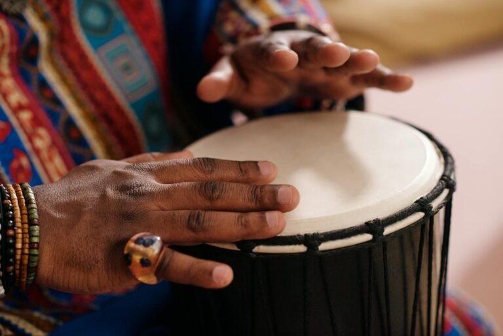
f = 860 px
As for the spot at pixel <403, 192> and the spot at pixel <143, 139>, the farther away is the spot at pixel <143, 139>.
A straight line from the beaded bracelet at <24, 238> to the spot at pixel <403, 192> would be 25.5 cm long.
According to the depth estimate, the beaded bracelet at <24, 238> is 57.0 cm from the camera.
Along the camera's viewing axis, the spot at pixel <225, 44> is 83.1 cm out.
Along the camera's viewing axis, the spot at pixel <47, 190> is 59.6 cm out.
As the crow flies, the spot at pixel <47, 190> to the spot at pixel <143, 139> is 20.2 cm.
